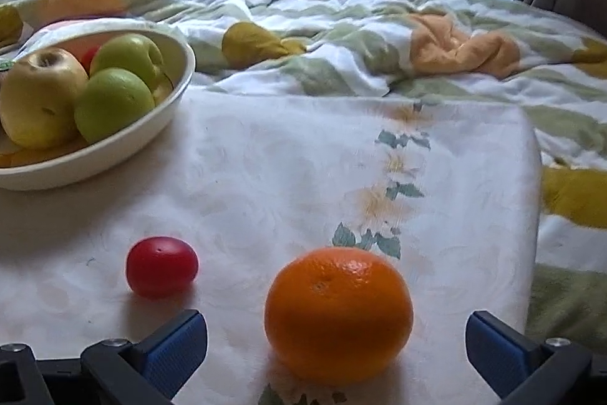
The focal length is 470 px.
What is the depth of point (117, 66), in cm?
27.7
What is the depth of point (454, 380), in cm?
17.5
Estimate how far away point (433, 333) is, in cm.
19.5
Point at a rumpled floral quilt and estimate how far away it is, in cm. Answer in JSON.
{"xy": [390, 28], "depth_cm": 72.8}
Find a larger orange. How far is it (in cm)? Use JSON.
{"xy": [339, 314], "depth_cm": 14.0}
